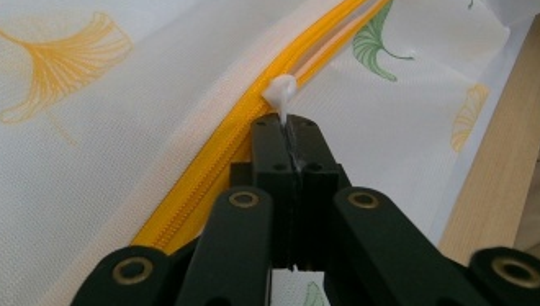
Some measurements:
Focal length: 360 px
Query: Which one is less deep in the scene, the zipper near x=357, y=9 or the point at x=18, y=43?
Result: the point at x=18, y=43
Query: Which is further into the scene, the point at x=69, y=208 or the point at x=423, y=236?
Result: the point at x=69, y=208
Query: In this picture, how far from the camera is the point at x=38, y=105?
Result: 107mm
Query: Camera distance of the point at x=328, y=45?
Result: 179mm
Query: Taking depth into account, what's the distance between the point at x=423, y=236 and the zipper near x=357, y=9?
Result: 159mm
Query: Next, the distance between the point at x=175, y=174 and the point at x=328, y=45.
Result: 107mm
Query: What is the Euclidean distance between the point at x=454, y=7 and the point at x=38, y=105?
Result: 252mm
